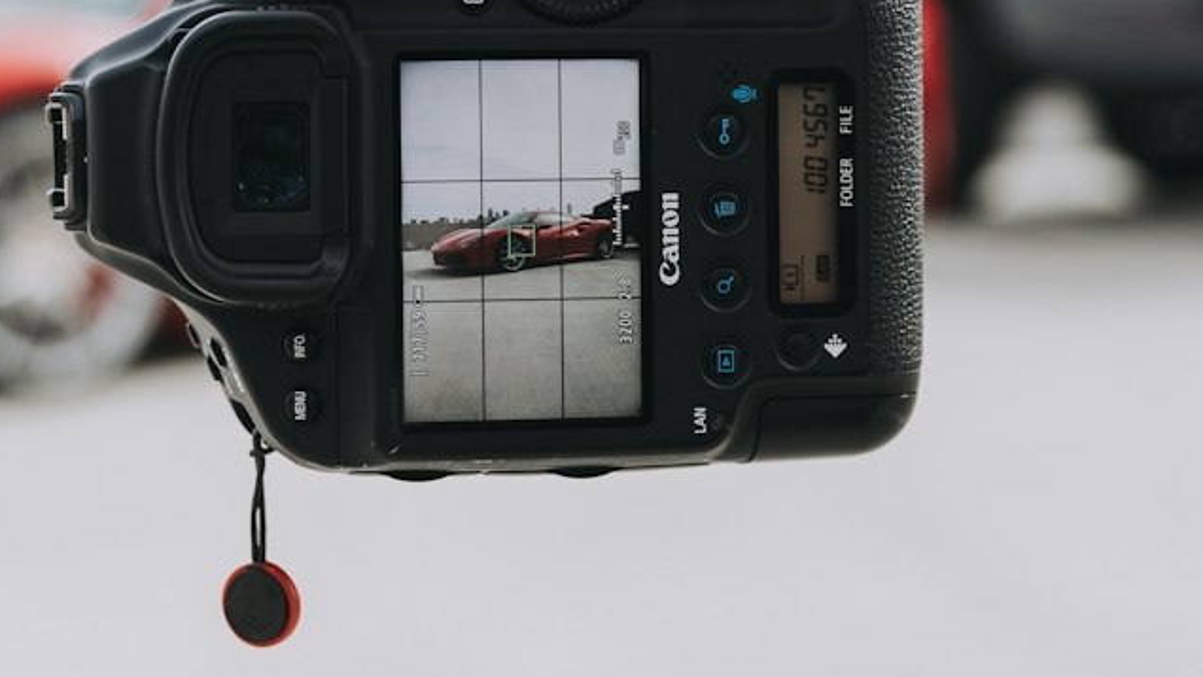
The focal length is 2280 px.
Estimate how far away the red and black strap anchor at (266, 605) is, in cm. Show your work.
Endpoints: (261, 562), (261, 649)
Actual span ≈ 3.8 cm
Span in the image = 649 - 562 = 87 px
Depth = focal length · actual span / span in the image = 2280 · 3.8 / 87 = 99.6 cm
